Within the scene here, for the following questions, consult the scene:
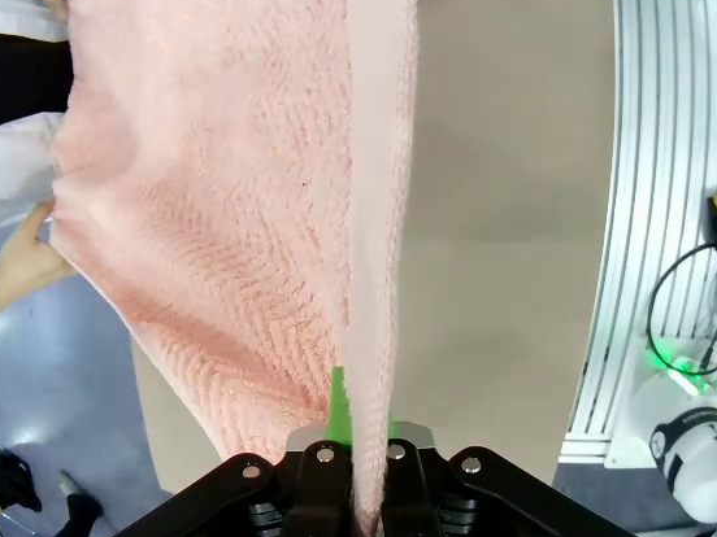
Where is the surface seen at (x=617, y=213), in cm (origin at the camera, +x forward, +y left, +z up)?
(58.6, -36.2, 7.7)

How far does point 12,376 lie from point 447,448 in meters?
2.36

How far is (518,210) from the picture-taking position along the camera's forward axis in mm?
479

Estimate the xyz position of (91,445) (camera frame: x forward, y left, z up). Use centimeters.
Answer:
(190.3, 128.7, -85.2)

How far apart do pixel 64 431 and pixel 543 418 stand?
2280mm

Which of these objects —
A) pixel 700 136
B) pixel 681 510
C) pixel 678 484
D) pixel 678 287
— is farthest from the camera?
pixel 681 510

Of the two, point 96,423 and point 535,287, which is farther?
point 96,423

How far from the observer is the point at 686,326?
0.60 meters

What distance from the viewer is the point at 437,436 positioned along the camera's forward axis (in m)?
0.56

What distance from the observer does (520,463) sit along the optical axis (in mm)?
550

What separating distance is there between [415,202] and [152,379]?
43.7 centimetres

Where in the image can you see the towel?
(211,183)

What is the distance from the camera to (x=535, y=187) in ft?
1.54

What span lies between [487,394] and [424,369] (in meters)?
0.08

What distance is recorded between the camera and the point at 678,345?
603 mm

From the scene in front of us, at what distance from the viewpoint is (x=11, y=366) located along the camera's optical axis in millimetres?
1905

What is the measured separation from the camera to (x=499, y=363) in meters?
0.52

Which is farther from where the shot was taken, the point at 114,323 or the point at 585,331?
the point at 114,323
